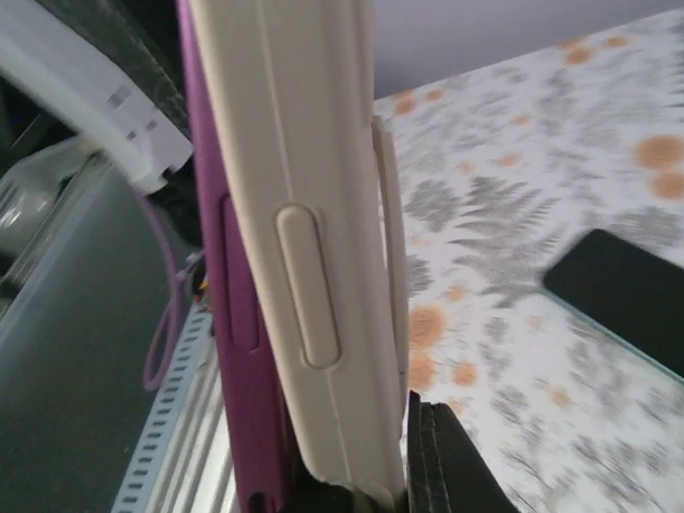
Camera distance of point column 678, row 48? Tell me briefly.
It's 43.8 cm away.
Find the distance between point column 137, row 145 and point column 143, row 238. Tell me briefly.
About 32.4 cm apart.
Looking at this photo, is point column 534, row 59 farther from the camera than the case at column 303, row 216? (Y/N)
Y
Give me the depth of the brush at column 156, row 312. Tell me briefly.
I don't see the brush anywhere in the frame.
